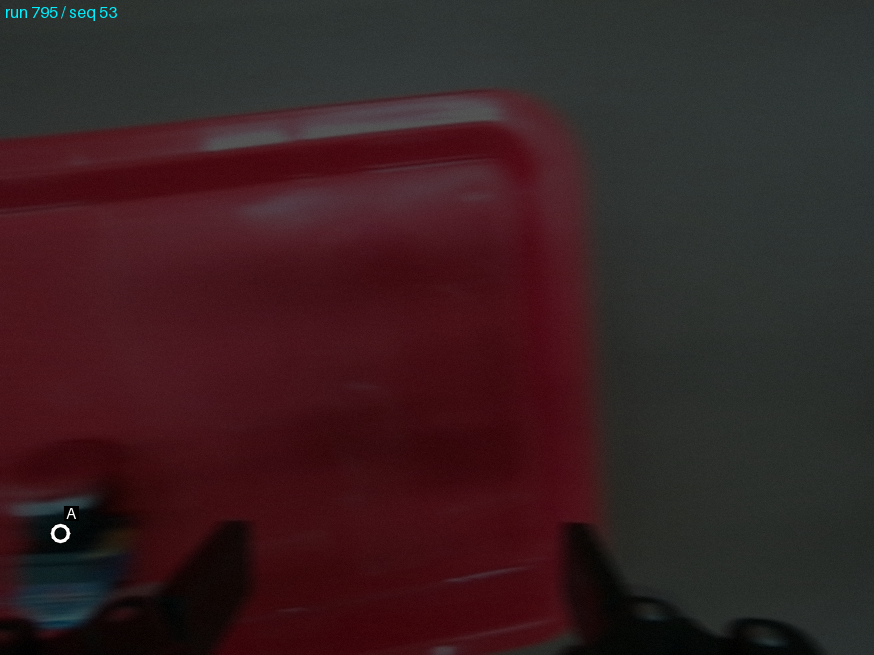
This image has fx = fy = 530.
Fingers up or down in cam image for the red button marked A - down
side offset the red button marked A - 156 millimeters to the left
